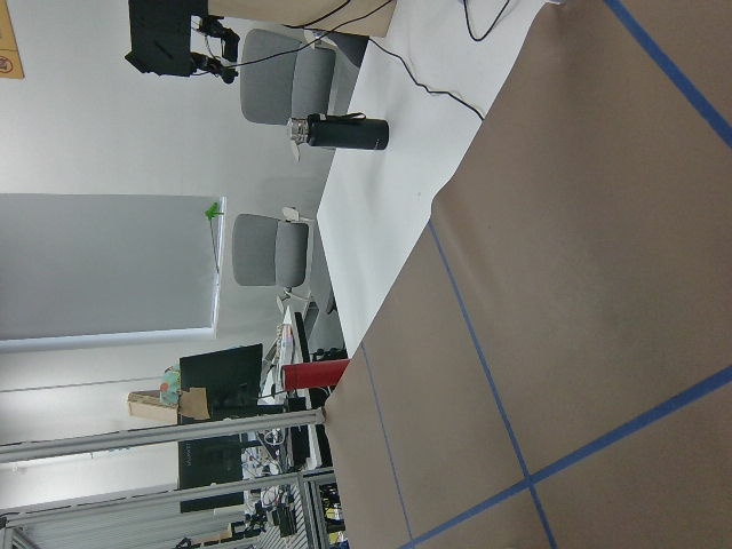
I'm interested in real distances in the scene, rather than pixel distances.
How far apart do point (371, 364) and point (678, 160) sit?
30.04 inches

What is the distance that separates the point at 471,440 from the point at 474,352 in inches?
4.91

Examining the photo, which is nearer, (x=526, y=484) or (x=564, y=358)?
(x=564, y=358)

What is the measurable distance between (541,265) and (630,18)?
249 mm

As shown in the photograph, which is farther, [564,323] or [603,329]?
[564,323]

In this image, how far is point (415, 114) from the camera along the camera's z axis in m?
1.092

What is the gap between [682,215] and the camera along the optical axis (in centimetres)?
42.1

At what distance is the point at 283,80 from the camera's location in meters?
2.547

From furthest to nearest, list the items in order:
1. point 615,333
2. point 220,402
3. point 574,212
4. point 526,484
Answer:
point 220,402 → point 526,484 → point 574,212 → point 615,333

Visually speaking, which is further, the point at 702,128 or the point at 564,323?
the point at 564,323

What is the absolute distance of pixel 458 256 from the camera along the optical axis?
2.457ft

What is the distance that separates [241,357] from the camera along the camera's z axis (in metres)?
2.124

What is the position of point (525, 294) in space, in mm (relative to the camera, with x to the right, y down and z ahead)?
(182, 25, 609)

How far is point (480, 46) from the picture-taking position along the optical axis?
2.825 feet

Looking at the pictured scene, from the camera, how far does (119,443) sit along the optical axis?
1.233m

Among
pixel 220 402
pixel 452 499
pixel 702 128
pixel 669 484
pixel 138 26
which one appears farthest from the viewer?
pixel 220 402

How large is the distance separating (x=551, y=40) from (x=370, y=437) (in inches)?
32.81

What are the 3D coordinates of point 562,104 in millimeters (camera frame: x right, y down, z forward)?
(199, -172, 541)

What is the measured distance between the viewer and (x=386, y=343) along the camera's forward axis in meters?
1.007

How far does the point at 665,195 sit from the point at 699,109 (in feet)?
0.228

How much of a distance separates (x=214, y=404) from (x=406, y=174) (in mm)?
1447

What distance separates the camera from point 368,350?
1095 mm

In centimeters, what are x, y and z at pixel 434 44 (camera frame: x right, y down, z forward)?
(12.7, -43.6, 100.7)
